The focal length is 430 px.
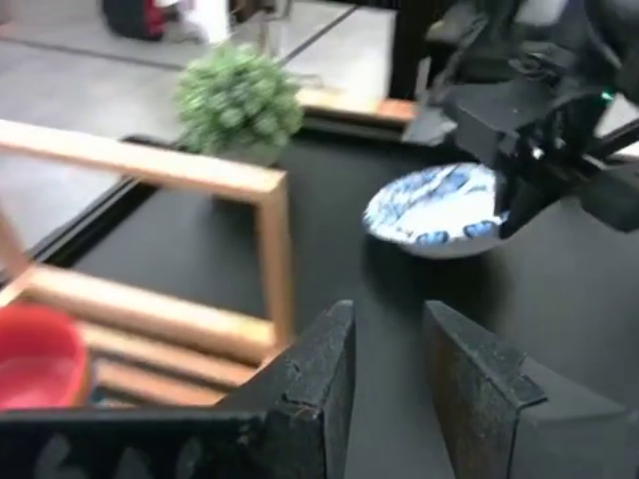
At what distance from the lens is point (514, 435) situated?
5.8cm

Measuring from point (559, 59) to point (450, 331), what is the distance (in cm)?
25.8

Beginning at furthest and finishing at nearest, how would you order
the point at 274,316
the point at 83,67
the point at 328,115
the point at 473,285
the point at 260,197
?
the point at 83,67
the point at 328,115
the point at 473,285
the point at 274,316
the point at 260,197

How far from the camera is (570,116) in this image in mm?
266

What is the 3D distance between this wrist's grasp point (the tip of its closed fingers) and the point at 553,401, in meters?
0.053

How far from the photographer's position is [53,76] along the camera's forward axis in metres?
3.481

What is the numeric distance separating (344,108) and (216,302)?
448 mm

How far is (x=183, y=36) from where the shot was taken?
4252 mm

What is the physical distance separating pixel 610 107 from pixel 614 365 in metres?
0.222

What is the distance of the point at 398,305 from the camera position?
1.322 ft

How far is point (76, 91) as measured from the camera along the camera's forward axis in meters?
3.266

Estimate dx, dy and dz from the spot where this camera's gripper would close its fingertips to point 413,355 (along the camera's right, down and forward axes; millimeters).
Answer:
(61, 78, 250)

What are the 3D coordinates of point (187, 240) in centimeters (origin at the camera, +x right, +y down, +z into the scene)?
(-14.2, 0.1, 47.6)

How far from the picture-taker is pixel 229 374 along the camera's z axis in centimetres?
33.8

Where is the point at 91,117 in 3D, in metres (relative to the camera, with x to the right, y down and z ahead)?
(-1.498, -0.802, 2.947)

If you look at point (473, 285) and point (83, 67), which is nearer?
point (473, 285)

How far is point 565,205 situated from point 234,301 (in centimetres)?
42.4

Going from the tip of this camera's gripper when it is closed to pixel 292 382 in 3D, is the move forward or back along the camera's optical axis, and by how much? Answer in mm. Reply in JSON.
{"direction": "back", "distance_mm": 43}

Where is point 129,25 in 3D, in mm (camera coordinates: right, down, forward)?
(-1761, -1992, 4148)

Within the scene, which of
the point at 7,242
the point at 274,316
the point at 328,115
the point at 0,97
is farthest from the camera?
the point at 0,97

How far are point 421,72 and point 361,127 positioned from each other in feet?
1.424

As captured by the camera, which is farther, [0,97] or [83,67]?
[83,67]

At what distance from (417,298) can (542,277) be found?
0.462 ft

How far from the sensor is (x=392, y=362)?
35.4 cm

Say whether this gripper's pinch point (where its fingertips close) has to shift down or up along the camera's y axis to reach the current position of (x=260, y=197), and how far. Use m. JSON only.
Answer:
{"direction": "up", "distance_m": 0.043}

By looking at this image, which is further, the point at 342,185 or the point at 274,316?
the point at 342,185

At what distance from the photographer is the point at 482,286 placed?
0.422m
